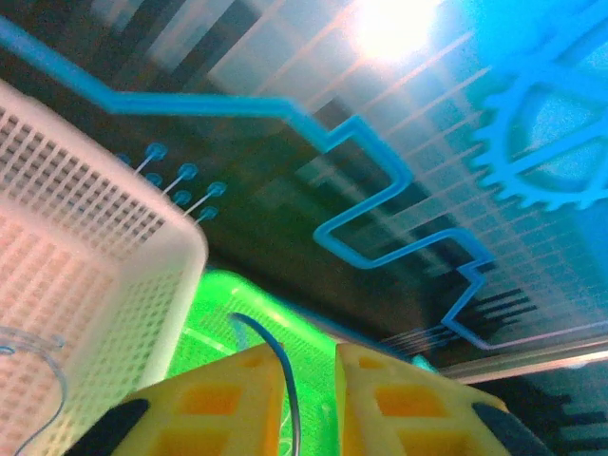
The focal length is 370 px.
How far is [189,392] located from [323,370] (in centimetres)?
48.4

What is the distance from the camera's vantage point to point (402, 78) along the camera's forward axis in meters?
0.305

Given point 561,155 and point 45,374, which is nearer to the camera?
point 45,374

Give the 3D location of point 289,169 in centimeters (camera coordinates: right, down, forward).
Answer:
(-1.5, -6.0, 38.5)

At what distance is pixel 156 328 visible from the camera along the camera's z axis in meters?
0.323

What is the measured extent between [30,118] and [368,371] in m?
0.354

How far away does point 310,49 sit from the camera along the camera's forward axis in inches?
11.22

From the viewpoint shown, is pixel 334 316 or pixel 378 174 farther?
pixel 334 316

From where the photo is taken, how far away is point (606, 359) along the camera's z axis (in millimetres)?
740

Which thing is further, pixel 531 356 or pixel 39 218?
pixel 531 356

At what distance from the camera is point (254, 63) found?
11.52 inches

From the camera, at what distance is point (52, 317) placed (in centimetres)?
33.9

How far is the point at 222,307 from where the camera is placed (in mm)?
420

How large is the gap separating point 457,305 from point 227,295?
0.432 m

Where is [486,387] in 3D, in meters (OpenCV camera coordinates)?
(0.439, 0.383, 0.879)

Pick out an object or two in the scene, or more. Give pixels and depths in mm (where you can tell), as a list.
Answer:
- white basket (142, 276): 389 mm
- green basket (210, 333): 451 mm
- pale strand (60, 377)
- thin blue cable (289, 378)

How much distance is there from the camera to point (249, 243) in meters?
0.490

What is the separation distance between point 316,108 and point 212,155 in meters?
0.116
